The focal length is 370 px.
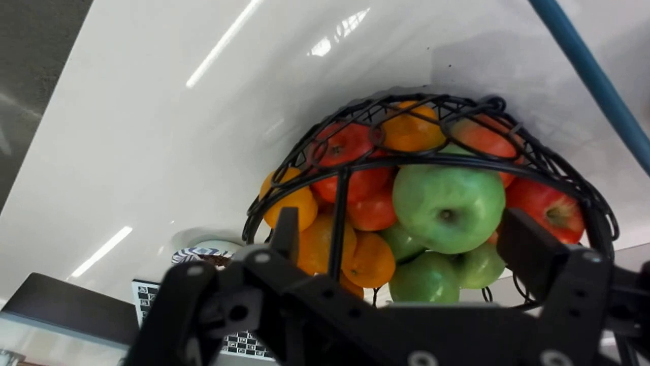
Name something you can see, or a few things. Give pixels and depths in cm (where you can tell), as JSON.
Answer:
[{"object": "blue cable", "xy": [594, 82]}, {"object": "rack", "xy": [337, 224], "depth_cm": 20.8}]

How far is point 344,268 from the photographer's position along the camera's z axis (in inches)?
13.61

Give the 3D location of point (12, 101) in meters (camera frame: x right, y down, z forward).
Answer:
(-1.280, -0.335, 1.516)

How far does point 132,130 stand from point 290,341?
1.207 feet

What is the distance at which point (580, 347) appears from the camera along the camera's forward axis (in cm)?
7.3

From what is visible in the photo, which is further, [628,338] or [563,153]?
[563,153]

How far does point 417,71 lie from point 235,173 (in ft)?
0.78

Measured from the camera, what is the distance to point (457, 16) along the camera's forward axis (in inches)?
10.34

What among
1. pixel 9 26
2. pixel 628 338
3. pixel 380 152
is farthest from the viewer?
pixel 9 26

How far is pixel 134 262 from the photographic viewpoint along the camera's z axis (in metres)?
0.67

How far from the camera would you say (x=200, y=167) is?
1.417 ft

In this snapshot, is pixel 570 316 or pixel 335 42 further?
pixel 335 42

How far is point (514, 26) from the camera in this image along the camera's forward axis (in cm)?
26.2

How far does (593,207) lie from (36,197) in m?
0.65

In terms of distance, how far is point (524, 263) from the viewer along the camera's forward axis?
0.14 meters

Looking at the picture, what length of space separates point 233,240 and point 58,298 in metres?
1.00

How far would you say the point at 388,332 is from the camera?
0.08m

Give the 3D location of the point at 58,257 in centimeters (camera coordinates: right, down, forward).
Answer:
(-50.2, 13.6, 69.4)
